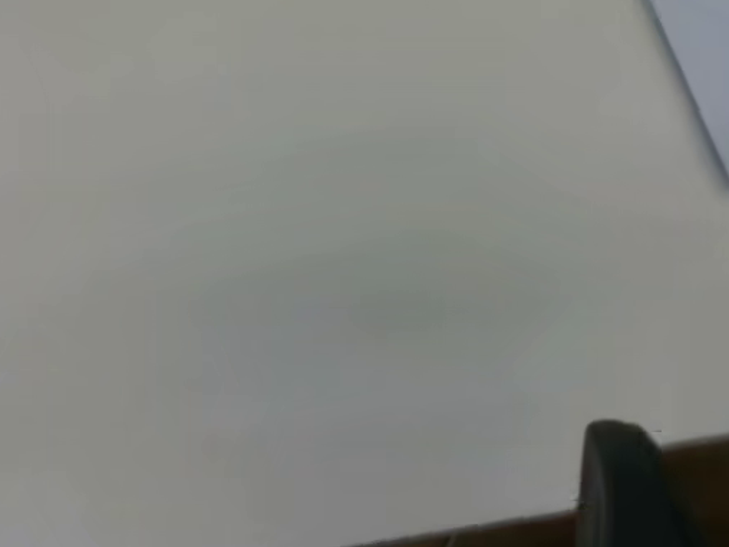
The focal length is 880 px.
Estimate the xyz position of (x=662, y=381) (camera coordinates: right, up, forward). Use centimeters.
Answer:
(15.7, -5.7, 46.1)

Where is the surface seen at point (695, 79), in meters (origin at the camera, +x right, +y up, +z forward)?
(0.198, 0.116, 0.526)

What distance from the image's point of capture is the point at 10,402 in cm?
49.5

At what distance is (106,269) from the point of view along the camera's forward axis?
52.0 centimetres

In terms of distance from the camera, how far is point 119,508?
46.6cm

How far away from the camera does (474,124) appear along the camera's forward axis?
53.2 cm

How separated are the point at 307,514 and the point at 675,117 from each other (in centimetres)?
31.2

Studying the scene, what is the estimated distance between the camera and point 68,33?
587 millimetres

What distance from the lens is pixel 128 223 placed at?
530 millimetres

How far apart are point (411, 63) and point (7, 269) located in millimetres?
272

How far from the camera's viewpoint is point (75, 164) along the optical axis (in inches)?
21.61

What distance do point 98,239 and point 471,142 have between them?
0.229 m

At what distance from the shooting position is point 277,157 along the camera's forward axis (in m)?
0.537

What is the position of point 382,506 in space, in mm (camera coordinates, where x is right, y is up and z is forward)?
(9, -120, 452)

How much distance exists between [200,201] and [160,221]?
26 millimetres

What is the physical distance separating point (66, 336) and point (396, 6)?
288mm

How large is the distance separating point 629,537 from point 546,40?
49.6cm

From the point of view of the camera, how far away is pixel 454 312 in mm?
487
